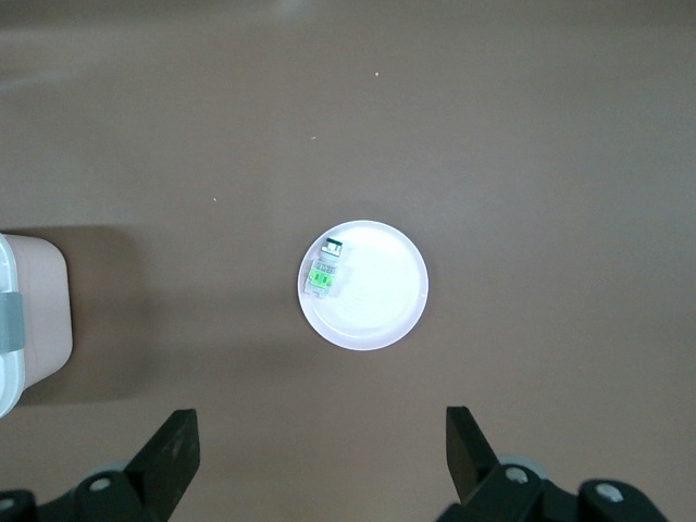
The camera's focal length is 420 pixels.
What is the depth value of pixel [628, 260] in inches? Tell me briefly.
24.3 in.
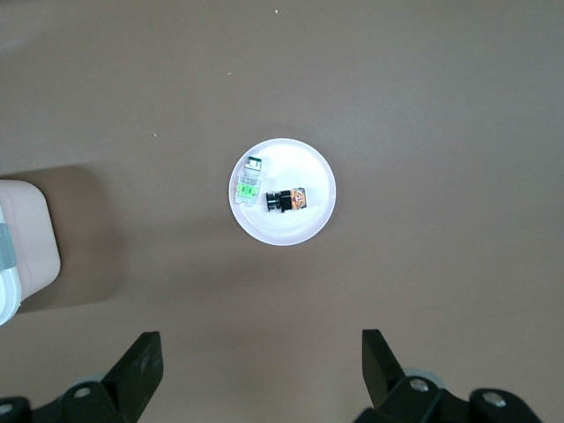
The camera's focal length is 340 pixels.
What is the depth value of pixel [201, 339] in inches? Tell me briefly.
25.3 in.
